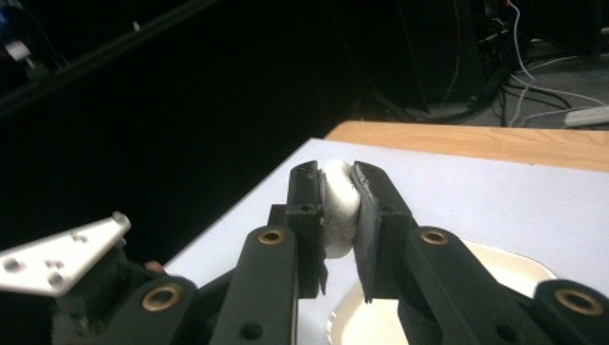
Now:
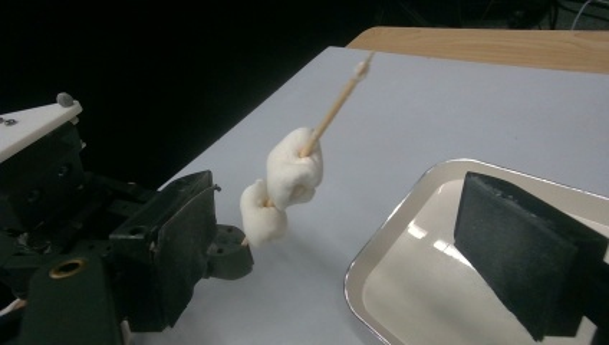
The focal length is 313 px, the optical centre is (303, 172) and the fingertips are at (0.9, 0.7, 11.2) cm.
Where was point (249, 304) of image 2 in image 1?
out of view
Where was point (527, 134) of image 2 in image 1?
[458, 206]
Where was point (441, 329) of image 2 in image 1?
out of view
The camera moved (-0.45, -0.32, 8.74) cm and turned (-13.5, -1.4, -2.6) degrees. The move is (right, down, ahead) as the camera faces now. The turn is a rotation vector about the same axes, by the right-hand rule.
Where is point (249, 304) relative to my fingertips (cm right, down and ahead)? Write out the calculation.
Match in image 1: out of view, so can't triangulate
Depth by eye: about 26.6 cm
Right of the camera = (x - centre x) * depth / focal length = (249 - 303) * 26.6 / 313 = -4.6 cm
Down from the camera = (y - centre y) * depth / focal length = (304 - 172) * 26.6 / 313 = 11.2 cm
Offset = (right, down, depth) - fingertips = (-4.6, 11.2, 26.6) - (0.9, 0.7, 11.2) = (-5.5, 10.5, 15.4) cm
Would closing now pinch that exact spot? no
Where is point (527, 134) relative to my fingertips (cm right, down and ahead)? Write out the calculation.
Match in image 1: (458, 206)
Lens distortion: small
With the camera's turn undone = (458, 206) rotated by (13.5, 1.4, 2.6) degrees = (468, 139)
Parallax in x = 468 - 527 = -59 px
Pixels from centre = 468 - 303 = 165 px
Depth = (focal length * move right - pixels from centre * move ahead) / parallax = (313 * (-0.45) - 165 * 8.74) / (-59) = (-140.85 - 1442.1) / (-59) = -1582.95 / (-59) = 26.8 cm
Right of the camera: about 19.4 cm
Down from the camera: about -3.3 cm
Offset = (right, down, depth) - fingertips = (19.4, -3.3, 26.8) - (0.9, 0.7, 11.2) = (18.5, -4.0, 15.6) cm
Would closing now pinch that exact spot? no
